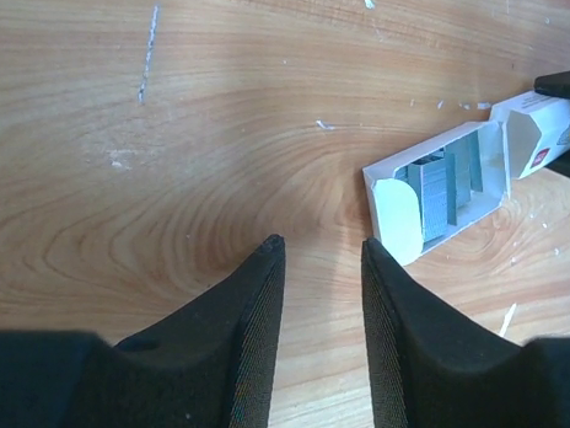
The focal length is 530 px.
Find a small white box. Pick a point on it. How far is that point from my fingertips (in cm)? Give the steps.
Where the fingertips would meet: at (320, 247), depth ~ 14.9 cm
Small white box: at (471, 175), depth ~ 18.7 cm
Ahead = object depth - fingertip depth = 18.7 - 14.9 = 3.8 cm
Right of the fingertips ~ 5.3 cm
Down from the fingertips ~ -2.1 cm
Straight-line distance = sqrt(ahead**2 + right**2 + down**2) = sqrt(3.8**2 + 5.3**2 + (-2.1)**2) = 6.9 cm
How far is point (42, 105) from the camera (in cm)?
10.9
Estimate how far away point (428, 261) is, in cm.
19.8
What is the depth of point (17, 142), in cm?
10.8
